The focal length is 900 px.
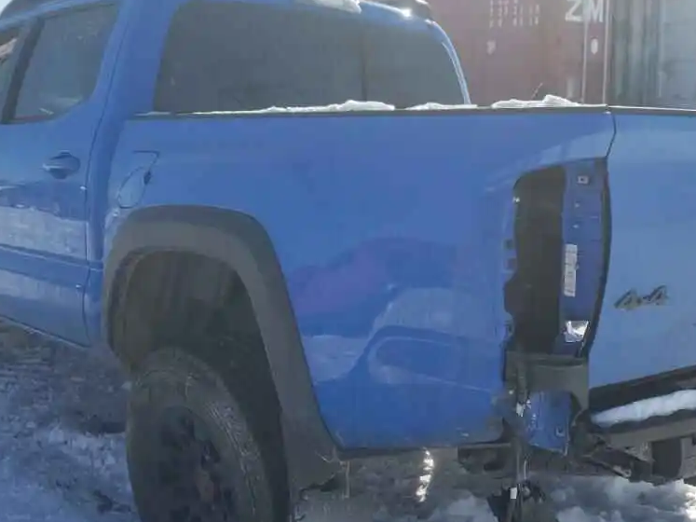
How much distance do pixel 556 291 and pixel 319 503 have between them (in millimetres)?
861

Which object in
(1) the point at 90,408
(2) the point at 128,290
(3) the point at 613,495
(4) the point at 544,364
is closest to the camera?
(4) the point at 544,364

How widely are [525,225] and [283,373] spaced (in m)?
0.72

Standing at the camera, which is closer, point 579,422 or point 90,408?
point 579,422

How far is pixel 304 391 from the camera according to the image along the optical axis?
7.46 feet

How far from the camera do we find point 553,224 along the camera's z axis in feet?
6.82

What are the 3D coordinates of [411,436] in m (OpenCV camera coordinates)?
(0.16, 0.43, 2.20)

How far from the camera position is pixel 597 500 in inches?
136

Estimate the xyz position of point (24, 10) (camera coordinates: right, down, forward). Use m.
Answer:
(-1.49, -1.16, 4.21)

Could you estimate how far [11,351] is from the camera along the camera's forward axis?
219 inches

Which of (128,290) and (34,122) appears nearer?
(128,290)

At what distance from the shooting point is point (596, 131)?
1.99 m

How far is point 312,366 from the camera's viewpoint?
7.42ft

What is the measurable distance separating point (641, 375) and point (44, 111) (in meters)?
2.59

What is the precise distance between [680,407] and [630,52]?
14.7 meters

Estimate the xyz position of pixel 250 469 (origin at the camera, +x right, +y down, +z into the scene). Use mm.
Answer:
(-268, 573, 2490)

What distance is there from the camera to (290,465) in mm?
2405

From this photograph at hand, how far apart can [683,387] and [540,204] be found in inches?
26.6

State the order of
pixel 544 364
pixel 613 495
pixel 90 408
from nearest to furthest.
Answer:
1. pixel 544 364
2. pixel 613 495
3. pixel 90 408

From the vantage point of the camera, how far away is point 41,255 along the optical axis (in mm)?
3480

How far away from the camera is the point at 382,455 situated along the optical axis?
2.26 m

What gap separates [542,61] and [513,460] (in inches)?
535

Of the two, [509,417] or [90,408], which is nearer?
[509,417]
